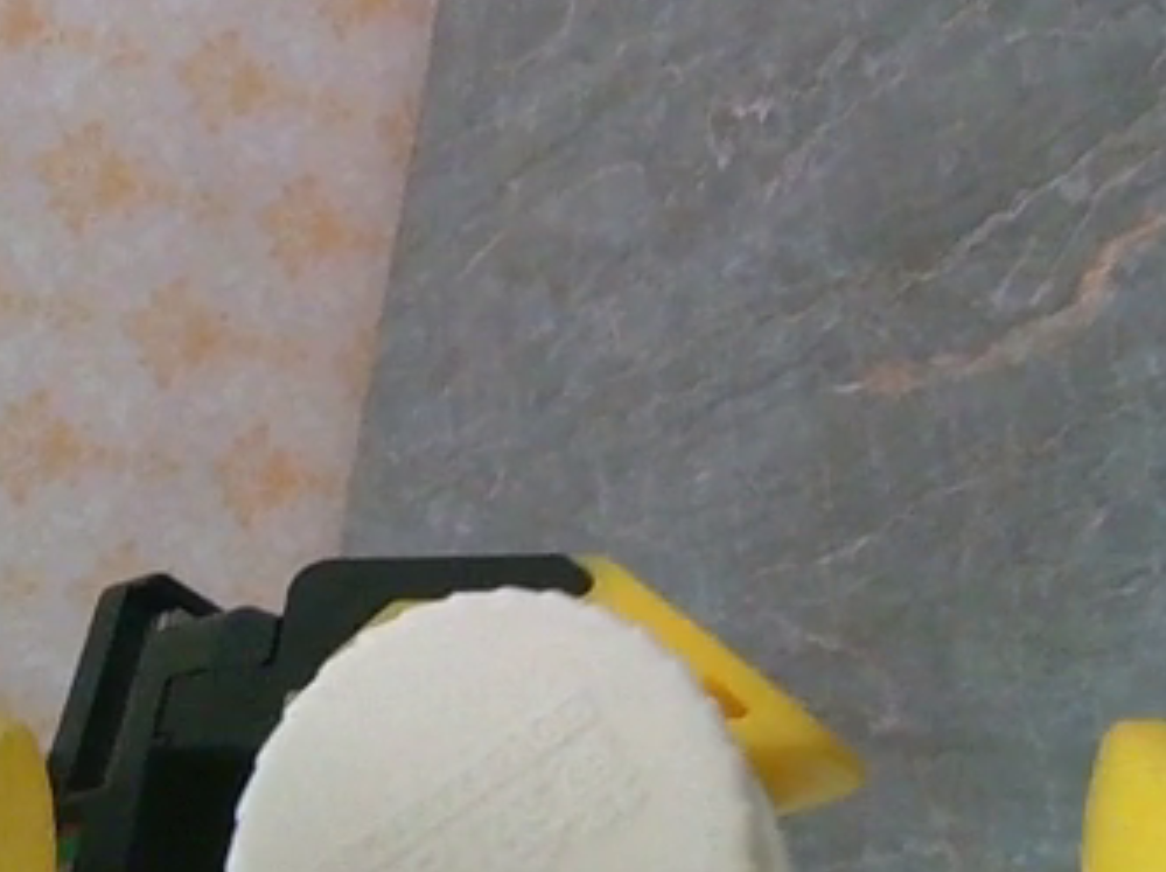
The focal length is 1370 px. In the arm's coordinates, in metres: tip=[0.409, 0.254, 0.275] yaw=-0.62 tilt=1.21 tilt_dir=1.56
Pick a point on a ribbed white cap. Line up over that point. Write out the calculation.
Ribbed white cap: pixel (505, 863)
Going straight down, the gripper lands at: (695, 792)
Gap right in the picture: about -0.010 m
Gap up in the picture: about -0.005 m
Picture right, in the arm's axes = (cos(yaw), sin(yaw)) = (cos(-0.62), sin(-0.62)) = (0.814, -0.581)
Picture up, in the arm's axes = (-sin(yaw), cos(yaw)) = (0.581, 0.814)
Move = gap right * picture right + gap up * picture up = -0.010 * (0.814, -0.581) + (-0.005) * (0.581, 0.814) = (-0.011, 0.002) m
New position = tip + move = (0.409, 0.254) + (-0.011, 0.002) = (0.398, 0.256) m
Length of the move = sqrt((-0.011)^2 + 0.002^2) = 0.011 m
Lined up already (within 0.02 m)? 0.011 < 0.02, so yes
